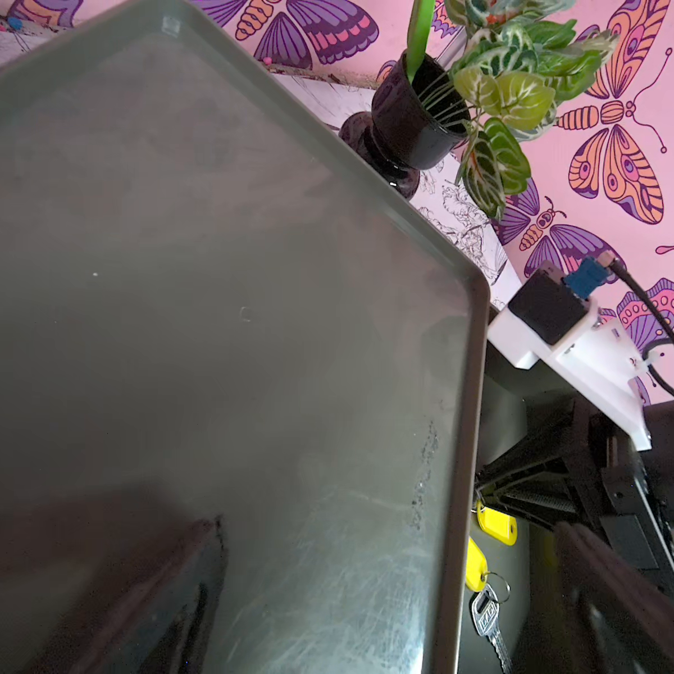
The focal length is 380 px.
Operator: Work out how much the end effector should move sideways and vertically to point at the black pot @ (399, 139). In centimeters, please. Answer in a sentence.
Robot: To point right at the black pot @ (399, 139), I need to shift 0.8 cm to the right and 7.8 cm up.
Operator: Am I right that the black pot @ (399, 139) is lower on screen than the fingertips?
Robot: No.
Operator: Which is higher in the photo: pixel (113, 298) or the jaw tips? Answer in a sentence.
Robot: Pixel (113, 298) is higher in the photo.
